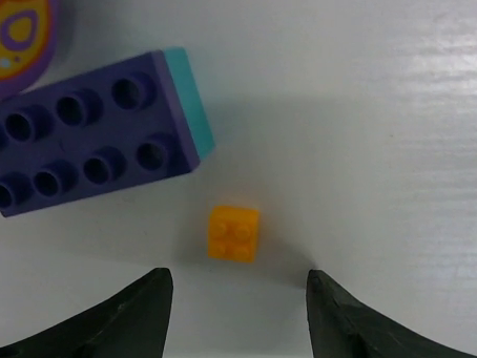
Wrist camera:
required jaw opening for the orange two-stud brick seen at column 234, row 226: 1.7 cm
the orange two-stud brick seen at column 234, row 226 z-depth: 13.9 cm
